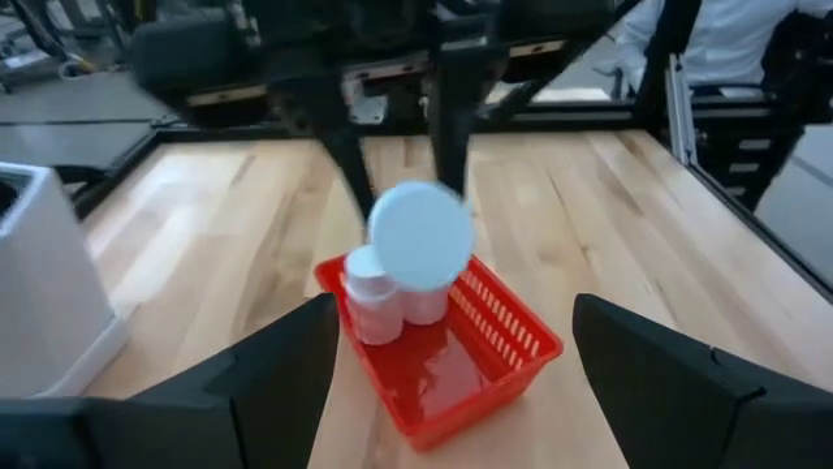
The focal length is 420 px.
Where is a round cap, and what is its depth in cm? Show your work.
Pixel: (421, 223)
Opposite edges: (402, 184), (445, 286)
Size in the image = sqrt((445 - 402)**2 + (286 - 184)**2) = 111 px
Real size ~ 3.8 cm
Distance from the camera = focal length * real size / size in the image = 420 * 3.8 / 111 = 14.4 cm
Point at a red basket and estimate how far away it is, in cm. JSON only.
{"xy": [461, 365], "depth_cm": 32.0}
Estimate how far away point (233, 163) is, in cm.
58.1
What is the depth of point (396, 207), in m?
0.144
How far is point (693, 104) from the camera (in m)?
0.661
